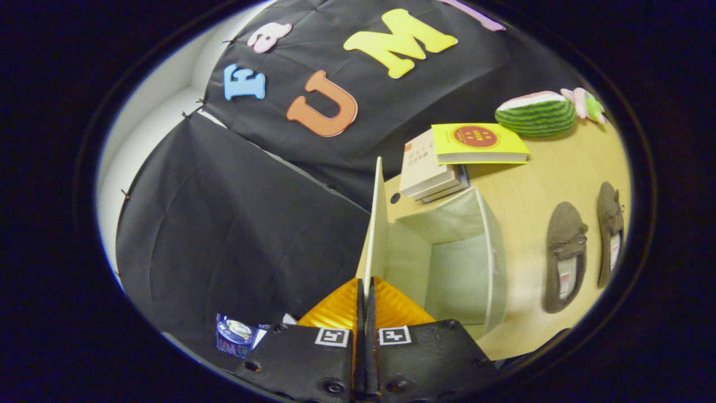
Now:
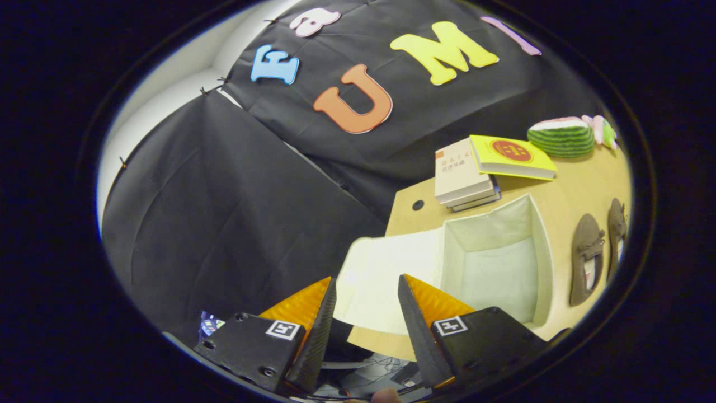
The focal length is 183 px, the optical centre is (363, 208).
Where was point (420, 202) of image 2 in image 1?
[397, 195]
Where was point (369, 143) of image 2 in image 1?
[343, 143]
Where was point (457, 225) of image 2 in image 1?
[411, 221]
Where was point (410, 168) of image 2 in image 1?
[389, 161]
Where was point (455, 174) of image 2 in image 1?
[418, 167]
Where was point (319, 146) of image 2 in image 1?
[300, 152]
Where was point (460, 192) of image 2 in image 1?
[421, 185]
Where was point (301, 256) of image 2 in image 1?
[298, 255]
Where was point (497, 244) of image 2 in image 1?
[460, 236]
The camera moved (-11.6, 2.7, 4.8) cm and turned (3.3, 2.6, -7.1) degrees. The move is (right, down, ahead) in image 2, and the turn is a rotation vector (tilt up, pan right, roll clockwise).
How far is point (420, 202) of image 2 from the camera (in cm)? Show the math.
Same point in image 1: (397, 195)
Lens distortion: small
Without the rotation = (397, 195) rotated by (-3.3, -2.6, 7.1) degrees = (389, 209)
Shift in x = 389 − 420 = -31 px
Pixels from centre = 389 − 363 = 26 px
Depth = (focal length × move right − pixels from centre × move ahead) / shift = (183 × (-11.6) − 26 × 4.8) / (-31) = (-2122.8 − 124.8) / (-31) = -2247.6 / (-31) = 72.5 cm
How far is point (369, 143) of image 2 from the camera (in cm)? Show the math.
Same point in image 1: (343, 143)
Lens distortion: too large to triangulate
Depth by eye ≈ 79.3 cm
